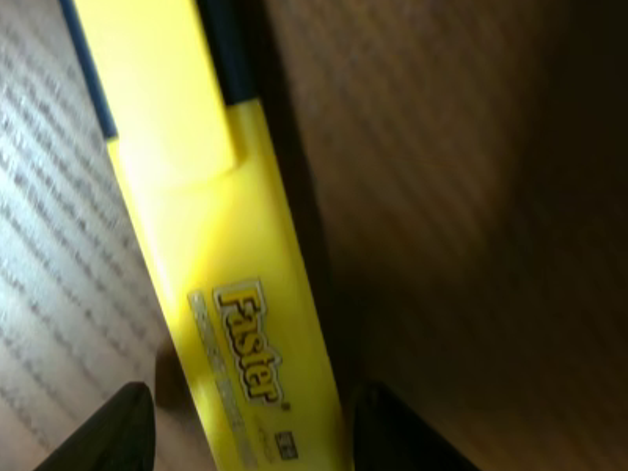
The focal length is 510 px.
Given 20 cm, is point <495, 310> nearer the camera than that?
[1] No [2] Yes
[2]
